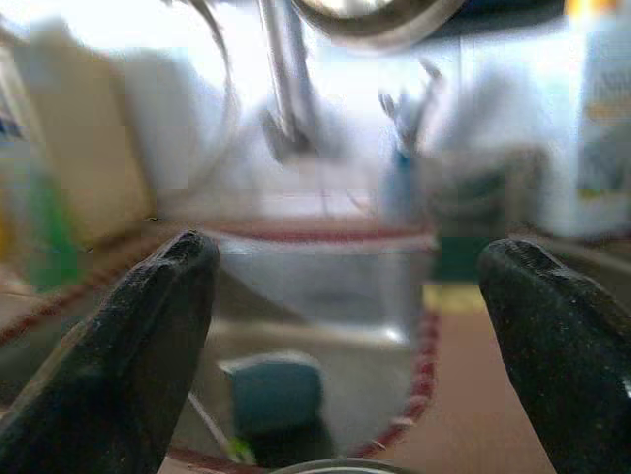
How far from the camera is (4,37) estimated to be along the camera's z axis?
45.1cm

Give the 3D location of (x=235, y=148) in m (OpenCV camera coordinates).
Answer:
(-0.119, -0.132, 0.591)

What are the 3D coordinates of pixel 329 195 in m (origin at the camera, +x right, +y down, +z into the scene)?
(0.020, -0.059, 0.571)

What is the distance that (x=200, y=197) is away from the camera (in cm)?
64.7

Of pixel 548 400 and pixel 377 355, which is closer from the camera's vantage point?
pixel 548 400

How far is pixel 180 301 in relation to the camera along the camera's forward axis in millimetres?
76

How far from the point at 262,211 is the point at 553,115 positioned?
398mm

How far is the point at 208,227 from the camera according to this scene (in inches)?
23.79

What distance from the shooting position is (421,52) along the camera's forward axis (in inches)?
18.17

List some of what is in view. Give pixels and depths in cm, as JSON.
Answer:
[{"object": "teal cup", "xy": [274, 393], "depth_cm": 39.4}]

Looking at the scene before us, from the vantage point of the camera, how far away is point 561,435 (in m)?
0.071

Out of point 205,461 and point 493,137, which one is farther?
point 493,137

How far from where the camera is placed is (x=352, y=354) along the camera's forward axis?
0.504 m

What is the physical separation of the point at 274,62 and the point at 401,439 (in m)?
0.438

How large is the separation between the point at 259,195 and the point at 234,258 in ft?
0.365

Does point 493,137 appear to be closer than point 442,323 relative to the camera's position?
No

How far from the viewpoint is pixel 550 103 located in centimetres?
37.7
